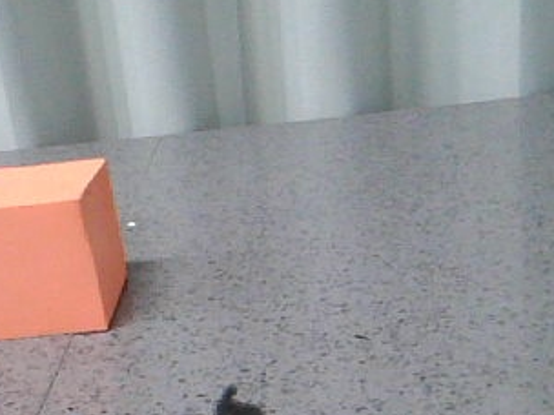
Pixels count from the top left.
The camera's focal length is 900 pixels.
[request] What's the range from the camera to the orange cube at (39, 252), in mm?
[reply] Roughly 375 millimeters from the viewpoint.
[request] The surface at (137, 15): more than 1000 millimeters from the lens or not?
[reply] No.
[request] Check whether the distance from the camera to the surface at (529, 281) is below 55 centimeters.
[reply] Yes.
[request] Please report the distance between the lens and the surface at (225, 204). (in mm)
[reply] Somewhere near 532 millimeters.
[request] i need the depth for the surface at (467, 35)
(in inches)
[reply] Its depth is about 27.3 inches.
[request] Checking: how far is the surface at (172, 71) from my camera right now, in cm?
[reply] Roughly 69.3 centimeters from the viewpoint.
